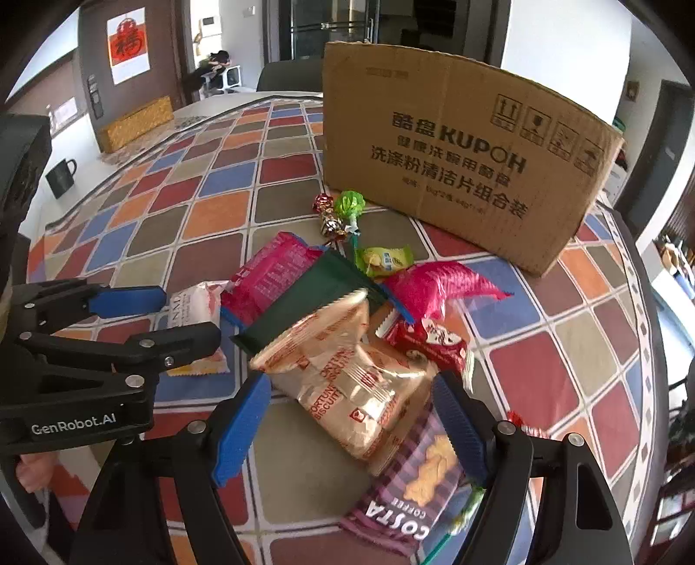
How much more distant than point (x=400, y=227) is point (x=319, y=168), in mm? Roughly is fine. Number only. 62
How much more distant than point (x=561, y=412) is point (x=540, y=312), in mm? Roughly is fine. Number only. 48
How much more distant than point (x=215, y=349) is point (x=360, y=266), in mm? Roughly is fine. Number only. 61
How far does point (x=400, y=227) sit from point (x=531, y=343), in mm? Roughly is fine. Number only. 143
